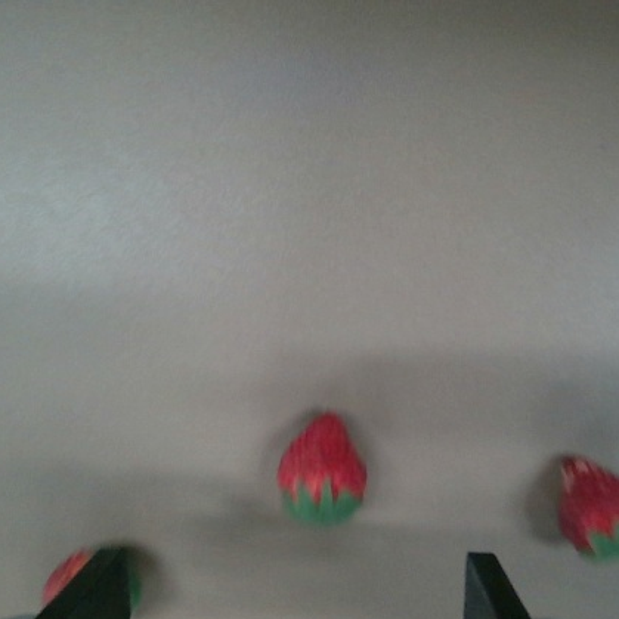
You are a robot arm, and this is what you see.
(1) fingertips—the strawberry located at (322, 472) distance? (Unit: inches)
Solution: 1.4 inches
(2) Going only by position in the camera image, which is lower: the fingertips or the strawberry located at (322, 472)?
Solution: the fingertips
